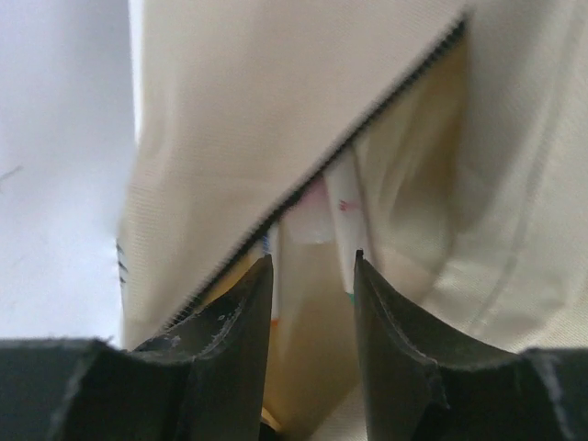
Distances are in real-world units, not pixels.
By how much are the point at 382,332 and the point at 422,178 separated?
11.5 centimetres

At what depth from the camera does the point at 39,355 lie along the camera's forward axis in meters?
0.034

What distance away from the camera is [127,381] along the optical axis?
1.58 inches

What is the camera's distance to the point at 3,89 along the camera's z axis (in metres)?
0.434

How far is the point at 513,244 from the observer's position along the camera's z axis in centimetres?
16.7

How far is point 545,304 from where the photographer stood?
0.167 metres

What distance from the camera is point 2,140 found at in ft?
1.491

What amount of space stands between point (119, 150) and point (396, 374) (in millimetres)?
553

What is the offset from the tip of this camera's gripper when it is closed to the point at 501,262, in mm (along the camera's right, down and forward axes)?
(85, 1, 23)

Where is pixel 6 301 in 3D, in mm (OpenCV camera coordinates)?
(-378, 107, 542)

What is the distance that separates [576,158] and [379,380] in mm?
122

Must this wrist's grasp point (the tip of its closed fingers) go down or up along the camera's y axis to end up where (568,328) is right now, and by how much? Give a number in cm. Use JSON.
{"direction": "down", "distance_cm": 3.0}

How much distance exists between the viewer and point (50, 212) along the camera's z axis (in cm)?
52.9

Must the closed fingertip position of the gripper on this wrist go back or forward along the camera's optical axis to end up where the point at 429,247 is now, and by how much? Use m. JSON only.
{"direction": "forward", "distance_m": 0.043}

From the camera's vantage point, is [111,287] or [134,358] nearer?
[134,358]

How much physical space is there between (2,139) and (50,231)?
0.136 m

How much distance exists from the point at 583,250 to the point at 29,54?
0.523 metres

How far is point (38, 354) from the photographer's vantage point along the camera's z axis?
0.035m

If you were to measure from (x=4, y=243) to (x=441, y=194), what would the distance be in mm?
536

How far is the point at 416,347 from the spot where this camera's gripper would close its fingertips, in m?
0.080

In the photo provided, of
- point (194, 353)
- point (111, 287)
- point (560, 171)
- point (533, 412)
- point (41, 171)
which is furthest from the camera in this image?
point (111, 287)

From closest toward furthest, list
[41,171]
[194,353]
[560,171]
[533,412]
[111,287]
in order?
1. [533,412]
2. [194,353]
3. [560,171]
4. [41,171]
5. [111,287]

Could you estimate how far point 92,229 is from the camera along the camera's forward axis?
58.0 cm

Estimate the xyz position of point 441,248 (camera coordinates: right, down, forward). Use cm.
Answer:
(7.3, 1.4, 19.1)

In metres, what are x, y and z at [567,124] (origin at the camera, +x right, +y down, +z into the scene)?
(0.103, -0.036, 0.142)

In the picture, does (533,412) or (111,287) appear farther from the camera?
(111,287)
